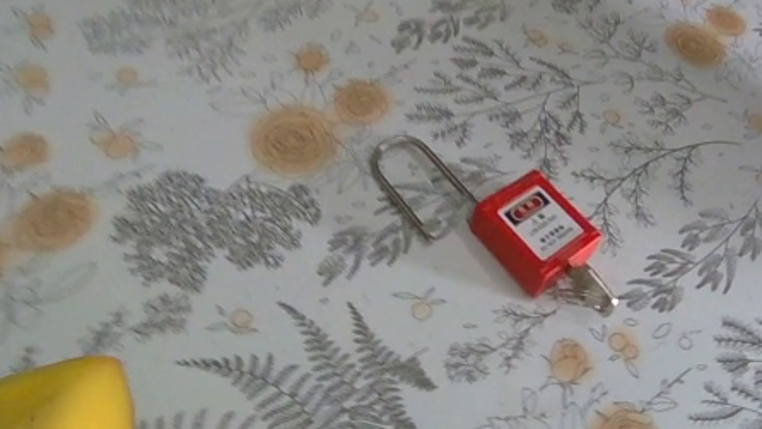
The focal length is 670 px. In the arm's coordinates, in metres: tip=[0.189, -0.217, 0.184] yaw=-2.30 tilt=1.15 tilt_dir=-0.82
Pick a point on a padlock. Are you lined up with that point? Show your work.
Padlock: at (533, 233)
Where the gripper would land if lowered straight down: below the image
Offset right in the image ≈ 0.063 m
Offset up in the image ≈ 0.120 m
Image right, in the arm's axes = (cos(yaw), sin(yaw)) = (cos(-2.30), sin(-2.30)) = (-0.666, -0.746)
Image up, in the arm's axes = (-sin(yaw), cos(yaw)) = (0.746, -0.666)
Move = offset right · image right + offset up · image up = 0.063 · (-0.666, -0.746) + 0.120 · (0.746, -0.666) = (0.048, -0.127) m
Target = tip + move = (0.189, -0.217) + (0.048, -0.127) = (0.237, -0.344) m
Distance to move = √(0.048² + (-0.127)²) = 0.136 m
Lined up (within 0.02 m)? 0.136 ≥ 0.02, so no
